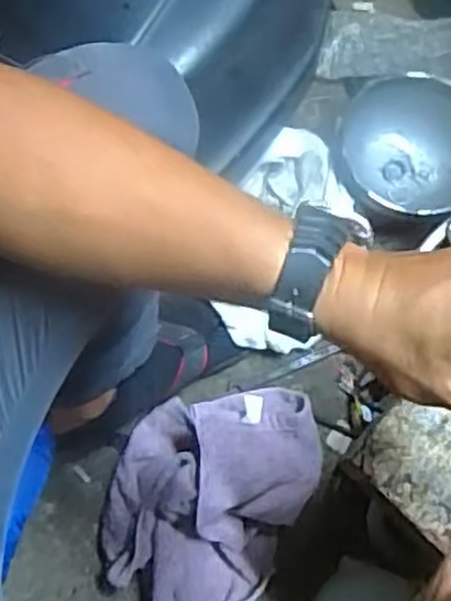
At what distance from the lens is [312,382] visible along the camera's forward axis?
34.84 inches

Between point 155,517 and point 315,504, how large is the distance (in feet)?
0.610

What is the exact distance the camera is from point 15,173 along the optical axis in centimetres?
38.0

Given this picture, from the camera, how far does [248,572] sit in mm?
825

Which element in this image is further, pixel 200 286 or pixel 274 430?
pixel 274 430

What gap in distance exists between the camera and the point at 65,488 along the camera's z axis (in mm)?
871

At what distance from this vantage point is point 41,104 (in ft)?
1.254

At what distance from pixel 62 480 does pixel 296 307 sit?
588 mm

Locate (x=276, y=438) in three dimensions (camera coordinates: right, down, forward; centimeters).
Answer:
(5.4, 14.6, 82.6)

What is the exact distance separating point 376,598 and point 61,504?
357 millimetres

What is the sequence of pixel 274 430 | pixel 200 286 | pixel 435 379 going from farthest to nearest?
pixel 274 430, pixel 200 286, pixel 435 379

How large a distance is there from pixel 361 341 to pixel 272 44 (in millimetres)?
403

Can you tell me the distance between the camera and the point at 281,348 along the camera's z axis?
862 mm

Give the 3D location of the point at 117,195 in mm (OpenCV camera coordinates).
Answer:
(-55, -53, 378)

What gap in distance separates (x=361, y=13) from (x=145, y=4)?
1.389 feet

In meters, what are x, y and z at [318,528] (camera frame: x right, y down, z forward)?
(0.102, 0.249, 0.861)

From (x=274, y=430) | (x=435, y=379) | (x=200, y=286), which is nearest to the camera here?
(x=435, y=379)

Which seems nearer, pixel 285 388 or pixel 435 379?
pixel 435 379

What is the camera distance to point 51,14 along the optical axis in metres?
0.635

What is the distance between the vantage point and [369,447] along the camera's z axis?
0.551m

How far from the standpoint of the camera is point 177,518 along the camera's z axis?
78.9cm

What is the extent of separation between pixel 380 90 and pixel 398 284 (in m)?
0.611
